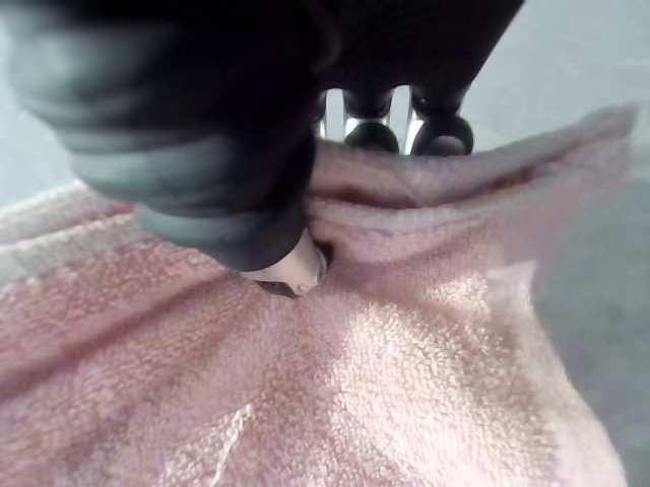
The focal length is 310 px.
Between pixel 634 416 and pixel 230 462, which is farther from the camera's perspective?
pixel 634 416

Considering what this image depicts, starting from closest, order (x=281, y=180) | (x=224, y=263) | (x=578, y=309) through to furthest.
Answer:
(x=281, y=180)
(x=224, y=263)
(x=578, y=309)

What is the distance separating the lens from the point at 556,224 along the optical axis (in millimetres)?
198

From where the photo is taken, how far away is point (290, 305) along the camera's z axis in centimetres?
14.9

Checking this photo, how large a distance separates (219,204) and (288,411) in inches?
4.32

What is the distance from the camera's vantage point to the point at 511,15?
6.3cm

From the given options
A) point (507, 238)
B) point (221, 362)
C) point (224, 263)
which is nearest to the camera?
point (224, 263)

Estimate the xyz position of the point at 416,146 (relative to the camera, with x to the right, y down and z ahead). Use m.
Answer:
(0.044, -0.047, 0.133)

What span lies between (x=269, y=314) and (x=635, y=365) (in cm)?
23.6

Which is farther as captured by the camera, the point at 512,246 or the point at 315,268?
the point at 512,246

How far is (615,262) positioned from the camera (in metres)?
0.206

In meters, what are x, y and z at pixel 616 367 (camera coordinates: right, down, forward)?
(0.189, 0.072, 0.188)

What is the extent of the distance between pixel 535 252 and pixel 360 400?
0.464ft

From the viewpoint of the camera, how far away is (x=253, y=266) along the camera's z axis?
3.59 inches

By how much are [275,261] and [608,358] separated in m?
0.227

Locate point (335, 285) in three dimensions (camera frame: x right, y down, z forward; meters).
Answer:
(0.009, 0.015, 0.149)

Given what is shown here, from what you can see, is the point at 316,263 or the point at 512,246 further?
the point at 512,246

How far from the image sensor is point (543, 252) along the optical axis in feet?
0.625

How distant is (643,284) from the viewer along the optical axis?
20.7 centimetres

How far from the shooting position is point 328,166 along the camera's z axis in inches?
4.90

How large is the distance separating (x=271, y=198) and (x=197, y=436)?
0.117 m

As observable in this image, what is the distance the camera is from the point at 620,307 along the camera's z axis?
19.9 centimetres

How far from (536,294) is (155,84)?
220 millimetres
